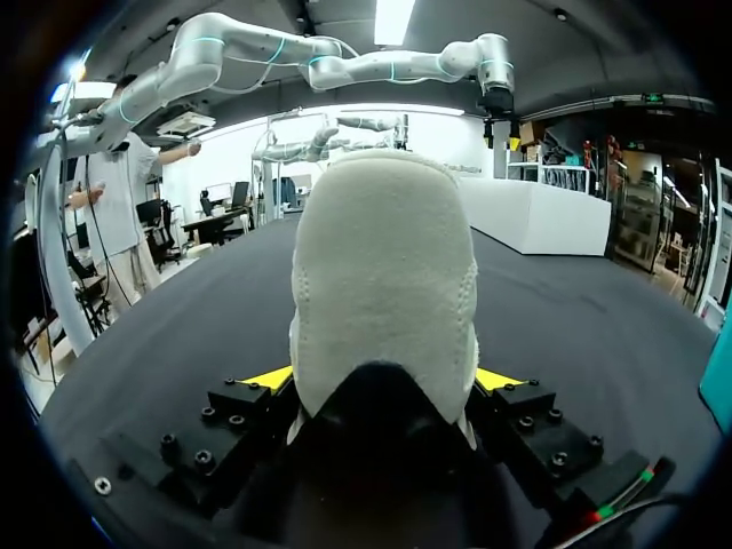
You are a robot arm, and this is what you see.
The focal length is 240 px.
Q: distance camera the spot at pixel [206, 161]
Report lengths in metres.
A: 3.791 metres
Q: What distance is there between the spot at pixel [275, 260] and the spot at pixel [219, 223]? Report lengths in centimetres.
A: 152.5 centimetres
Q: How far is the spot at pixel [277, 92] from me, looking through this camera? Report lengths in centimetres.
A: 325.8 centimetres
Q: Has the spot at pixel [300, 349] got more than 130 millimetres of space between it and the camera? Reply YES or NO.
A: NO
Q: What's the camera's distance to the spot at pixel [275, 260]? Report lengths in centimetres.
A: 38.1 centimetres
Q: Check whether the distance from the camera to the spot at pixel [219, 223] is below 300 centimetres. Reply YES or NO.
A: YES
